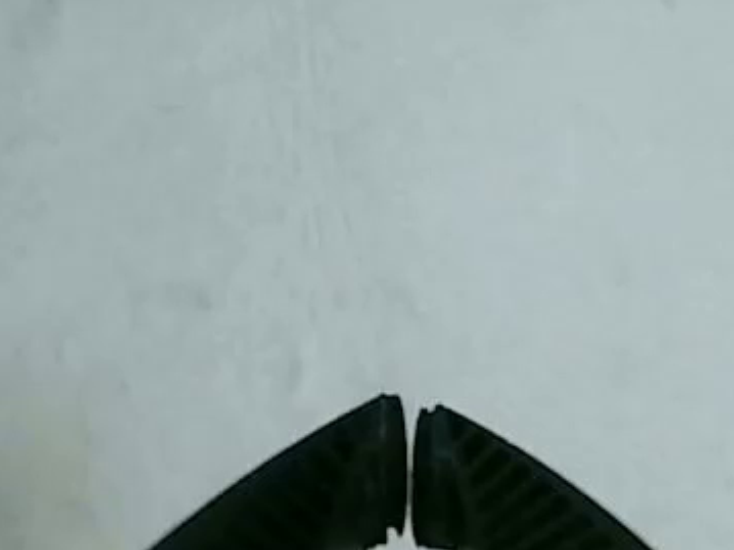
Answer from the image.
Q1. What is the distance between the camera and the spot at (119, 230) in millimeters?
A1. 285 mm.

Q2. the depth at the spot at (164, 379) in millimeters?
A2. 269 mm.

Q3. Looking at this photo, what's the depth of the spot at (520, 289) in millimeters?
A3. 285 mm.

Q4. For the log: distance between the spot at (164, 379) and the spot at (522, 313) in millimeters?
A4. 107 mm.

